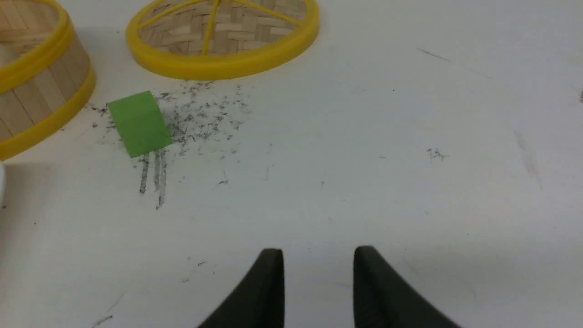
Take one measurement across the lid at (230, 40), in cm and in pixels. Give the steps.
Physical size ~ 20.5 cm
Edge pixels: (126, 40), (314, 40)
Size in the image = 314 - 126 = 188 px
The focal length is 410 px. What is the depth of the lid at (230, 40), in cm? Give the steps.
Distance from the camera = focal length * physical size / size in the image = 410 * 20.5 / 188 = 44.7 cm
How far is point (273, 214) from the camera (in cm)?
28.0
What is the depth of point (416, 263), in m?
0.245
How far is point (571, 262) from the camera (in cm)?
23.8
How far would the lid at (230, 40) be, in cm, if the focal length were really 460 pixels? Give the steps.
Distance from the camera = focal length * physical size / size in the image = 460 * 20.5 / 188 = 50.2 cm
